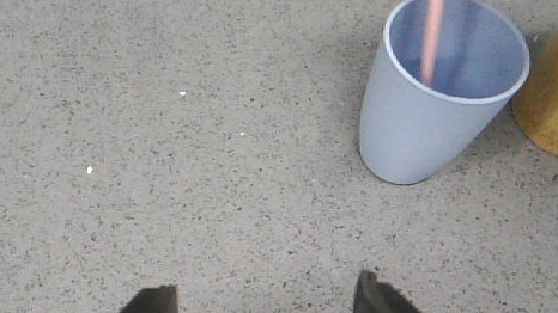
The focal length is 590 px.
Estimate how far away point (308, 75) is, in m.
0.43
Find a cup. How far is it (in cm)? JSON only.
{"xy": [407, 129], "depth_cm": 32.3}
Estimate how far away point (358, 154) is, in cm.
39.9
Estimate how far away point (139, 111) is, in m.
0.40
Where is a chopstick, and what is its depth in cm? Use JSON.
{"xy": [434, 10], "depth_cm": 31.3}
